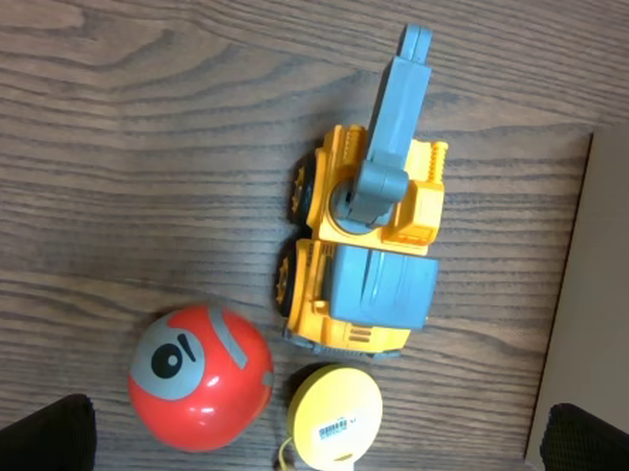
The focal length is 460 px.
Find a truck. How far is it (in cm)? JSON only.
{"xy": [356, 270], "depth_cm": 16.6}
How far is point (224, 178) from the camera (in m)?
0.223
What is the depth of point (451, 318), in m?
0.247
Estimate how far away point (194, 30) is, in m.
0.218
